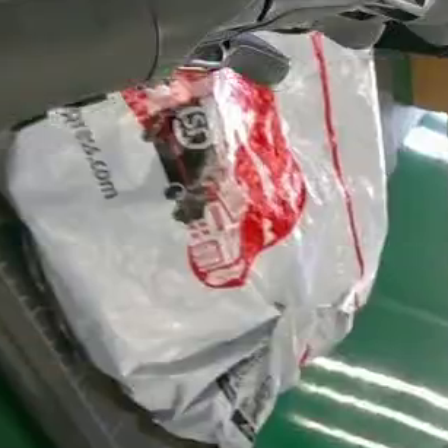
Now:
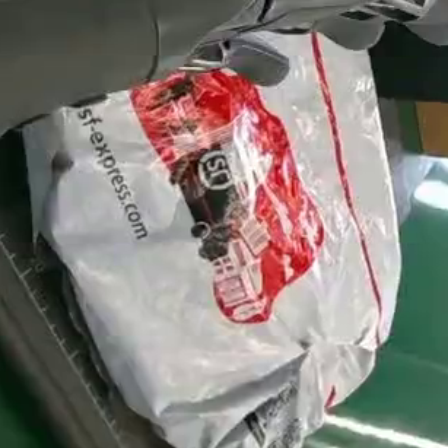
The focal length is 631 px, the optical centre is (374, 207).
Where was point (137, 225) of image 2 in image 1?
[106, 184]
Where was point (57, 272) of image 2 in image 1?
[15, 229]
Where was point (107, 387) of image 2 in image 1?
[71, 346]
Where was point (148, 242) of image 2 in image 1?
[117, 203]
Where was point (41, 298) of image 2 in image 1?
out of view
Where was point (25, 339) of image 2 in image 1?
out of view
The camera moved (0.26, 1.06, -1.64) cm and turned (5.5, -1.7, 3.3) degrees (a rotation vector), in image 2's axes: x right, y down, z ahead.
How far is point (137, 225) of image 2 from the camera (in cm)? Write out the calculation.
In image 1: (106, 184)
Lens distortion: small
With the camera's turn undone = (106, 184) rotated by (-5.5, 1.7, -3.3) degrees = (128, 259)
Shift in y = 259 - 225 = 34 px
Pixels from centre = 259 - 207 = 52 px
Depth = (focal length * move down - pixels from centre * move ahead) / shift = (631 * 1.06 - 52 * (-1.64)) / 34 = (668.86 - (-85.28)) / 34 = 754.14 / 34 = 22.2 cm
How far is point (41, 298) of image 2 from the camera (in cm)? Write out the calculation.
In image 1: out of view, so can't triangulate
Estimated depth ≈ 25.4 cm
